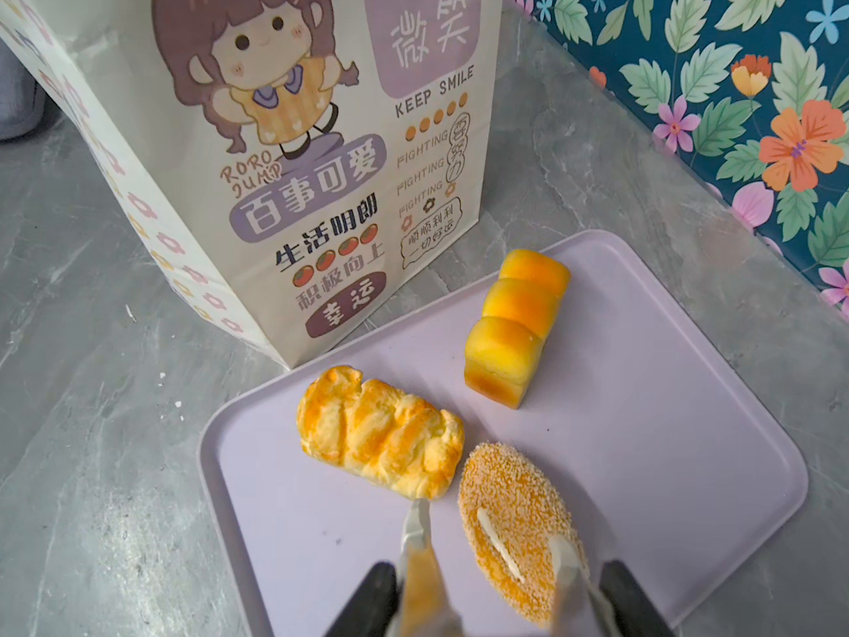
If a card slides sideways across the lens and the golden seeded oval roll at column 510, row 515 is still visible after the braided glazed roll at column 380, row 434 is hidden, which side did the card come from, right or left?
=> left
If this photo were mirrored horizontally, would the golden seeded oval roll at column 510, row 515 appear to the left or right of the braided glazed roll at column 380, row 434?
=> left
